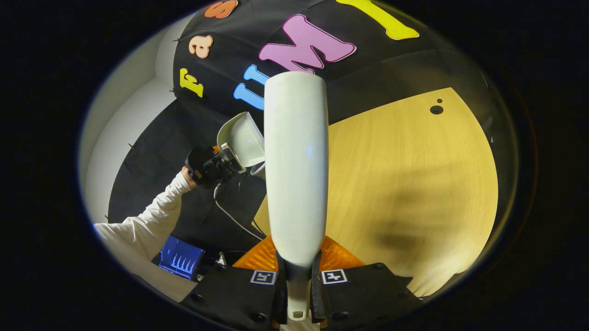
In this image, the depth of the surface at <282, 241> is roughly 8.4 centimetres.
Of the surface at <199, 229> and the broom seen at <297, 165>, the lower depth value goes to the broom seen at <297, 165>.
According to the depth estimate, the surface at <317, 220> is 8.2 centimetres from the camera.
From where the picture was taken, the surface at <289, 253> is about 8.3 centimetres away.
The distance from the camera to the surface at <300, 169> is 7.5 centimetres.
